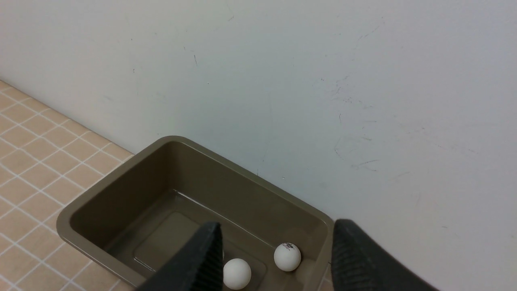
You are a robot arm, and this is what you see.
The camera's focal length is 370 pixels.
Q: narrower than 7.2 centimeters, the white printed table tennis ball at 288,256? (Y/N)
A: Y
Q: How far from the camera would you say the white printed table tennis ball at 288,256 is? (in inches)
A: The white printed table tennis ball at 288,256 sits about 20.8 inches away.
